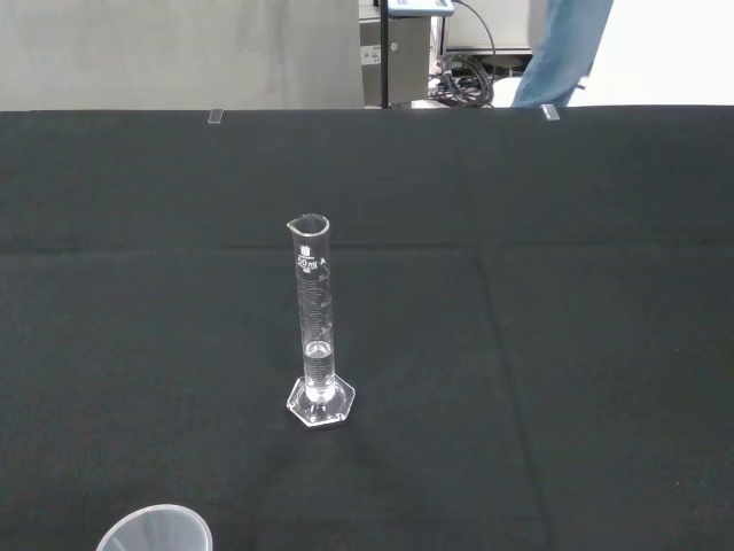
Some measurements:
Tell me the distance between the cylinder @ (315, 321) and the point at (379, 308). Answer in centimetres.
17.9

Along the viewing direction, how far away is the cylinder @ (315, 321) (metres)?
0.554

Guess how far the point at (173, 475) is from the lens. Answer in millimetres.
573

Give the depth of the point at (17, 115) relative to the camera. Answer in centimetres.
102.5

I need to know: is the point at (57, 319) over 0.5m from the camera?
Yes.

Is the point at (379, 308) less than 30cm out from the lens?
No.

